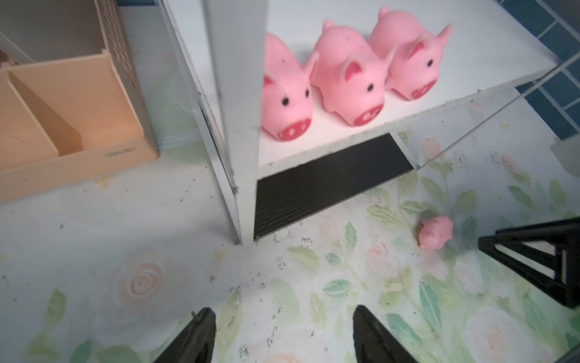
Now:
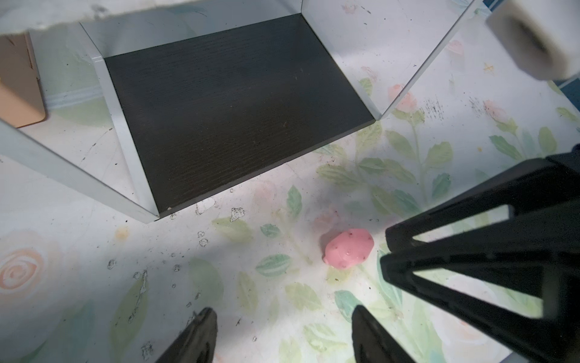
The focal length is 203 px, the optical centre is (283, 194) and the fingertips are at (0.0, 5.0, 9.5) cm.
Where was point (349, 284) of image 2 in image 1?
[398, 308]
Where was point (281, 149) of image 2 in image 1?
[340, 191]
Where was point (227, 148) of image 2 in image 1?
[298, 188]
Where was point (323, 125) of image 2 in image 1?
[373, 172]
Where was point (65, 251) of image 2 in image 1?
[177, 267]
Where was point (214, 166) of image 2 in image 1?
[289, 203]
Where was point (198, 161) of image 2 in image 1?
[277, 198]
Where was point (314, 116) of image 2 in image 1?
[365, 164]
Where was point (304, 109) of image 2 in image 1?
[357, 157]
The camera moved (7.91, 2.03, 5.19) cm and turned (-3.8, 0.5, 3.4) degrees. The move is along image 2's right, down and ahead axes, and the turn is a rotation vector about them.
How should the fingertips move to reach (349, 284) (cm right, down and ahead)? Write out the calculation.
Match in image 1: (398, 308)
Lens distortion: small
With the camera's turn undone = (398, 308) rotated by (3.8, -0.5, -3.4) degrees = (398, 284)
Parallax in x = 398 - 349 = 49 px
Pixels from centre = 398 - 283 = 115 px
Depth = (focal length * move right - pixels from centre * move ahead) / parallax = (203 * 7.91 - 115 * 5.19) / 49 = (1605.73 - 596.85) / 49 = 1008.88 / 49 = 20.6 cm
Right of the camera ~ 6.7 cm
Down from the camera ~ 8.5 cm
From the fingertips = (right, down, depth) - fingertips = (6.7, 8.5, 20.6) - (0.0, 5.0, 9.5) = (6.7, 3.5, 11.1) cm
Between the fingers? no
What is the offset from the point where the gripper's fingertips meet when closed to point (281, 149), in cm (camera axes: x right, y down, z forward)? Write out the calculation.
Match in image 1: (340, 191)
Lens distortion: small
With the camera's turn undone = (340, 191) rotated by (3.8, -0.5, -3.4) degrees = (338, 174)
Parallax in x = 338 - 281 = 57 px
Pixels from centre = 338 - 283 = 55 px
Depth = (focal length * move right - pixels from centre * move ahead) / parallax = (203 * 7.91 - 55 * 5.19) / 57 = (1605.73 - 285.45) / 57 = 1320.28 / 57 = 23.2 cm
Right of the camera ~ -0.2 cm
Down from the camera ~ -4.7 cm
From the fingertips = (right, down, depth) - fingertips = (-0.2, -4.7, 23.2) - (0.0, 5.0, 9.5) = (-0.2, -9.7, 13.7) cm
Between the fingers? no
